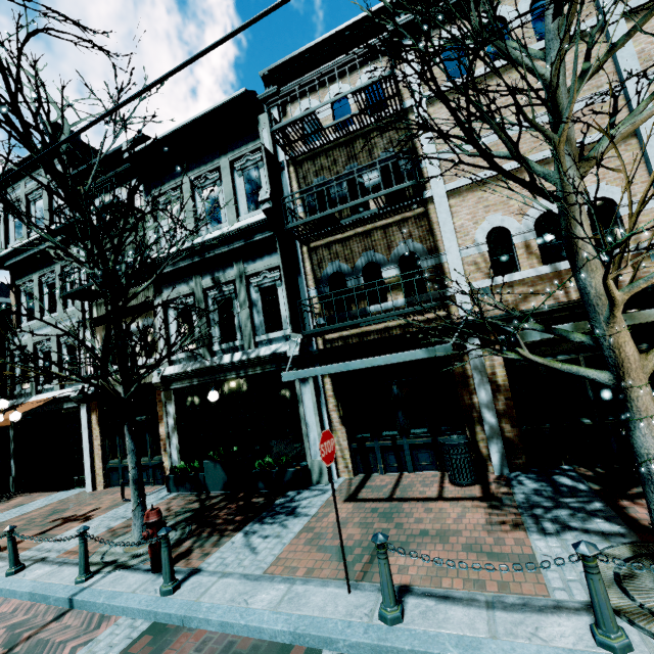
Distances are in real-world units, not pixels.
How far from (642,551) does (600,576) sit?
181cm

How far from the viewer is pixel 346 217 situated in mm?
8930

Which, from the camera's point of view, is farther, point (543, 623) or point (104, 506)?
point (104, 506)

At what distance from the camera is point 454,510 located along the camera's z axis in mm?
5863

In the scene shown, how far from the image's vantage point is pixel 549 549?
434 cm

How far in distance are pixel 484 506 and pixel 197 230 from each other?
320 inches

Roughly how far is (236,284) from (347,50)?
287 inches

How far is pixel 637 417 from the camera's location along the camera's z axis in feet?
11.1

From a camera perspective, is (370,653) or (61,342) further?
(61,342)

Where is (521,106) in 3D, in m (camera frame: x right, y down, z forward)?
(1.91, -2.16, 3.21)

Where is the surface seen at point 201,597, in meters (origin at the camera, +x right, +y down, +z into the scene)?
(-1.75, 3.77, 4.56)

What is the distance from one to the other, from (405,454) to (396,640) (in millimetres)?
4954

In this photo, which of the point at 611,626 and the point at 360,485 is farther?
the point at 360,485

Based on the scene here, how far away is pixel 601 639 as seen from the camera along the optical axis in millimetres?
2908

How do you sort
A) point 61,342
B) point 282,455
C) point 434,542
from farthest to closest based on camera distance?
1. point 61,342
2. point 282,455
3. point 434,542

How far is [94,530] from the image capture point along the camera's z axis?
304 inches

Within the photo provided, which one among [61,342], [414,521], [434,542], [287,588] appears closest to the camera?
[287,588]

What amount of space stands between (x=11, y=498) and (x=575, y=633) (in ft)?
58.3

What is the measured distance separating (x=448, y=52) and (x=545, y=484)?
1028 centimetres

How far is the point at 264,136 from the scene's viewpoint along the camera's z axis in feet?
31.5

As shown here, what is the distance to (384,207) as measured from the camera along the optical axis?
788cm

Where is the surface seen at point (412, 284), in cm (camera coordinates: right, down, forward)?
(218, -108, 834)

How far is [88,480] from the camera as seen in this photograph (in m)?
11.6
